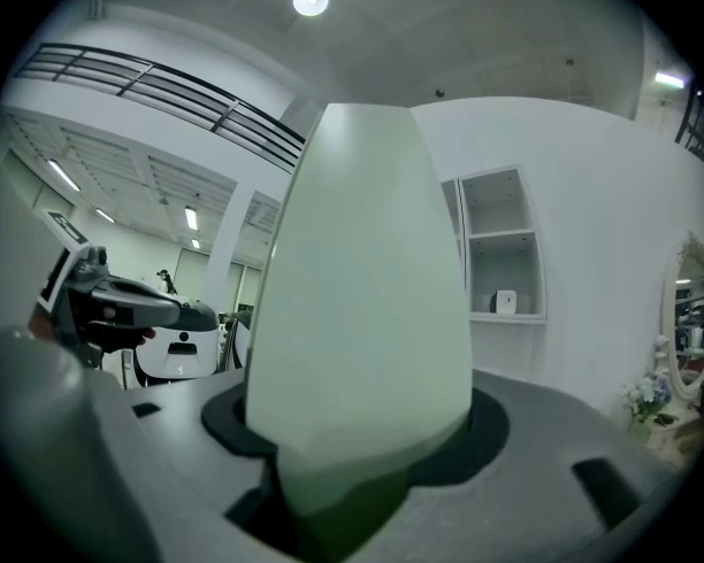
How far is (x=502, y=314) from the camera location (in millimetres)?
483

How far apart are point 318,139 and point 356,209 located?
0.191ft

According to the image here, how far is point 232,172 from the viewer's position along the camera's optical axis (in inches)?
59.26

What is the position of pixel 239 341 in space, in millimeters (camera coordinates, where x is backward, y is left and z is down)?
(-1074, 794, 436)

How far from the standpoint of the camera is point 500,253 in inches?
25.74

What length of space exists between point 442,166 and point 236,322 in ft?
6.20

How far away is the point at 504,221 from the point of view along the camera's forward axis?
27.20 inches

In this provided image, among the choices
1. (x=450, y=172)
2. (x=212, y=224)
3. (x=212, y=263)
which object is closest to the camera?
(x=450, y=172)

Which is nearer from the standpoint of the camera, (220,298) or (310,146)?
(310,146)

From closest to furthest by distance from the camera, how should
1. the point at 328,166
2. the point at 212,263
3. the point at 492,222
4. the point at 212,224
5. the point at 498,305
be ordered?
the point at 328,166
the point at 498,305
the point at 492,222
the point at 212,263
the point at 212,224

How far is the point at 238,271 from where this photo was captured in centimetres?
625.8

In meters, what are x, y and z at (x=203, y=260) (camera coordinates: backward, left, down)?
(-5.016, 5.321, -0.717)

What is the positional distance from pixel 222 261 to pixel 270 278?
73.61 inches

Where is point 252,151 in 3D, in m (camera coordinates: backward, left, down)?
(-1.798, 1.349, -1.764)

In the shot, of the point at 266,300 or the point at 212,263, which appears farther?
the point at 212,263

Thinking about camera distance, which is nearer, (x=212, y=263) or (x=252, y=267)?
(x=212, y=263)

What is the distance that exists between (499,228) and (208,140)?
2796 mm

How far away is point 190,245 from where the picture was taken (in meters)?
4.22

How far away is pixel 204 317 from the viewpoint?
0.86 meters

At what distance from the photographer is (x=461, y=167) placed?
0.89 meters

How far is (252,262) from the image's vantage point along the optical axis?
18.851ft

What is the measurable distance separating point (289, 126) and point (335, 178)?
10.948ft

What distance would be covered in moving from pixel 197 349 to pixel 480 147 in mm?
2186
